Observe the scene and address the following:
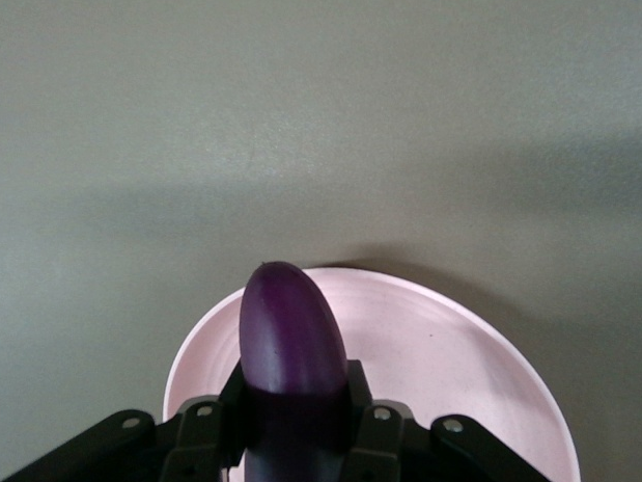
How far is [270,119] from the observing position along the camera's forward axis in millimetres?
193

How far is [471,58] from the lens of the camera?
163 millimetres

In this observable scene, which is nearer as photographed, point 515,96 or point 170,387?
point 515,96

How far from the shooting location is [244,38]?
189mm

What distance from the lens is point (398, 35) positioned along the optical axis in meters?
0.17

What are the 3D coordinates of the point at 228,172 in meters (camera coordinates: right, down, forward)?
(-0.047, -0.034, 0.204)

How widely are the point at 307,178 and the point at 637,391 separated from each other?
17.1 centimetres

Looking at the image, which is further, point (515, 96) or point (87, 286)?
point (87, 286)

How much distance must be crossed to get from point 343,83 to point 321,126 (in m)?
0.02

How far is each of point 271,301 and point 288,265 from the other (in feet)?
0.06

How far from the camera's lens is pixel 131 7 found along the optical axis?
202 mm

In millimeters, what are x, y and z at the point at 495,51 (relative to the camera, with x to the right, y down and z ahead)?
(70, -76, 160)

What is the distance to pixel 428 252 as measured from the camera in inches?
7.15

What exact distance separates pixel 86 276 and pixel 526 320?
24.5cm

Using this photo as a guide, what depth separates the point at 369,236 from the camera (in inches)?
7.42

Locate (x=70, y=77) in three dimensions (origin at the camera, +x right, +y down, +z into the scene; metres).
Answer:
(-0.137, -0.089, 0.220)

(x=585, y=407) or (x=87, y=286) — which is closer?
(x=585, y=407)

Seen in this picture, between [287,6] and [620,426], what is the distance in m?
0.24

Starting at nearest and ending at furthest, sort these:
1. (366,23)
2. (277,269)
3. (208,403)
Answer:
(208,403)
(277,269)
(366,23)

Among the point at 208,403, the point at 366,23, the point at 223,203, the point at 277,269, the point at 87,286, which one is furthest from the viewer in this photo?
the point at 87,286

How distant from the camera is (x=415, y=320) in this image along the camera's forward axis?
17.9 cm

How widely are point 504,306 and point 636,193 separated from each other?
0.221 feet

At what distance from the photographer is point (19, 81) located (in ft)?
0.76
